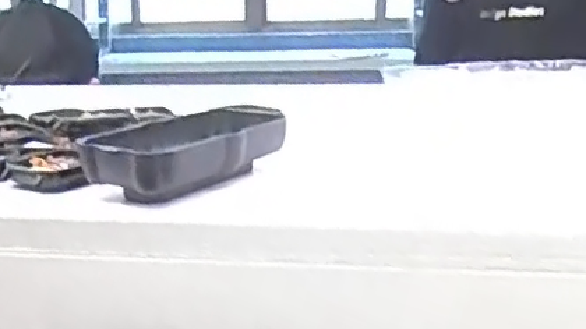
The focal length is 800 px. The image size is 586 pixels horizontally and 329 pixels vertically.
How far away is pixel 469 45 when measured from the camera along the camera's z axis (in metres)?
1.216

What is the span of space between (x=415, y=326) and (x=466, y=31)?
0.956m

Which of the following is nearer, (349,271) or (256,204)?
(349,271)

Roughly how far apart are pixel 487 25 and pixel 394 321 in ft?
2.983

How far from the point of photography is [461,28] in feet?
4.085

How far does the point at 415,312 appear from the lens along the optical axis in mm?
328

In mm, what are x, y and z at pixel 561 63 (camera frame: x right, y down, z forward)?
(230, -88, 732)

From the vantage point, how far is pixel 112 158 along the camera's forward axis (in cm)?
33.6

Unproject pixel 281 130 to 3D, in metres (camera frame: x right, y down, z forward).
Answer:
(-0.006, -0.017, 0.401)

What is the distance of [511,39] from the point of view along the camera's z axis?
3.780 feet

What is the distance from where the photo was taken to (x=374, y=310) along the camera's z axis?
330mm

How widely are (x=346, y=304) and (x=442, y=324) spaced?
0.038 m

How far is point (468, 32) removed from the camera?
1.224 meters

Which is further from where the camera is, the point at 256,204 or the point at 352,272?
the point at 256,204

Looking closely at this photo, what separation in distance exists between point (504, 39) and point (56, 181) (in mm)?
911

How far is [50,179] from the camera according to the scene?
35.6cm

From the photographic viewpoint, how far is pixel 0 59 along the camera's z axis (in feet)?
3.656

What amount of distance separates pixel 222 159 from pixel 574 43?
2.800ft

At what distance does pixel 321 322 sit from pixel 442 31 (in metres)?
1.017

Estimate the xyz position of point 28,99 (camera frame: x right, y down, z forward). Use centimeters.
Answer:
(-22.2, -5.4, 65.4)
